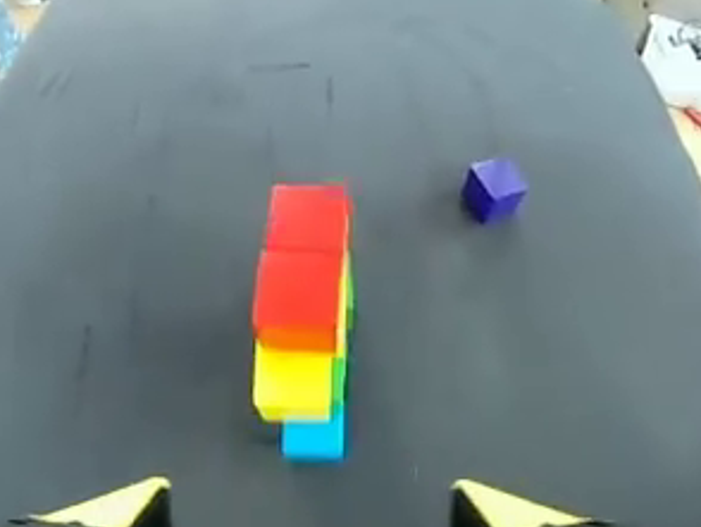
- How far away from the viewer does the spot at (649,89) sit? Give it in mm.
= 437
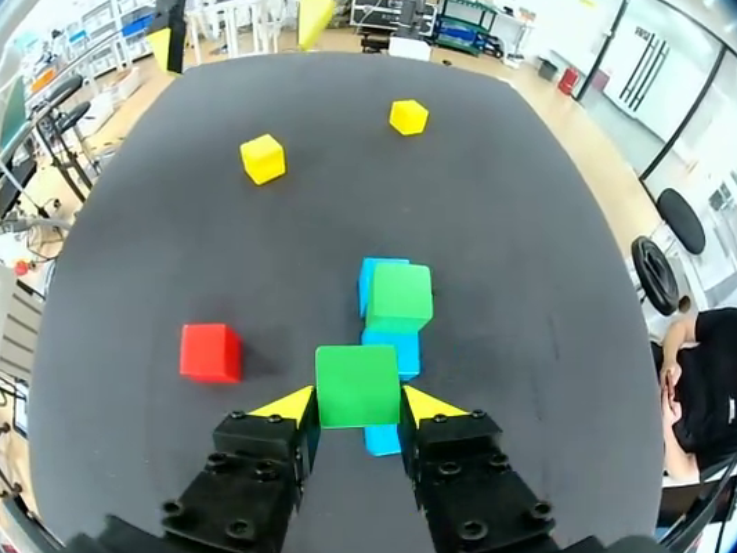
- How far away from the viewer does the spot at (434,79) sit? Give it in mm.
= 407
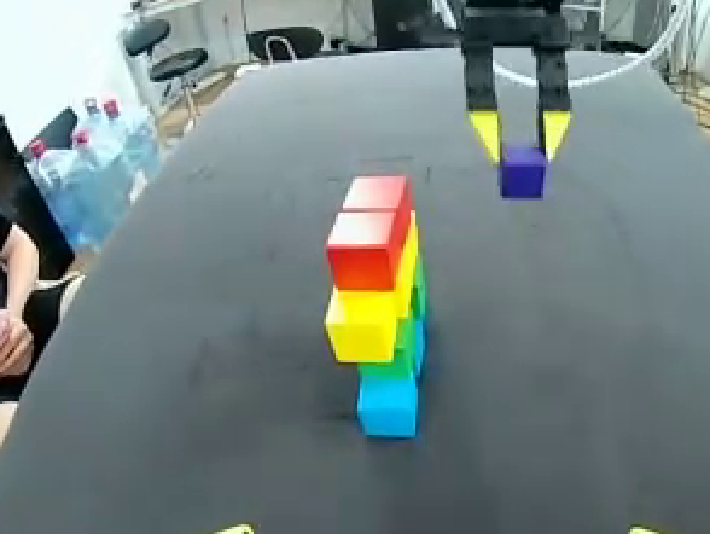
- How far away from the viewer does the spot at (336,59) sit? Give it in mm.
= 824
